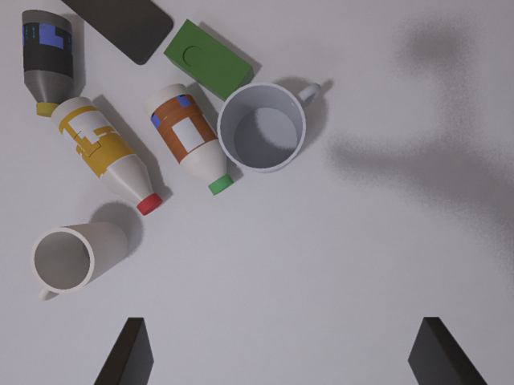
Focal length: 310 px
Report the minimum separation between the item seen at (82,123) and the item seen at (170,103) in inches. 1.6
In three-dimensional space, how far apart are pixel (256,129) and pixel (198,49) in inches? 4.7
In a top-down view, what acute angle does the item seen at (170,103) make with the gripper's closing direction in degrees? 57
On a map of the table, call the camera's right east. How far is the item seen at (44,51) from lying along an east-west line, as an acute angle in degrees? 90
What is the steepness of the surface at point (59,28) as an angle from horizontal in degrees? 65
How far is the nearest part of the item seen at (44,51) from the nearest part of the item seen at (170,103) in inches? 4.2
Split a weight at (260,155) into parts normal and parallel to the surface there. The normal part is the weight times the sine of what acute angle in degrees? 90
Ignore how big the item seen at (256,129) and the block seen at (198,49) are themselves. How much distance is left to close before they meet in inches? 0.7
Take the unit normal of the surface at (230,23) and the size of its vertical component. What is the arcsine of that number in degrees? 90
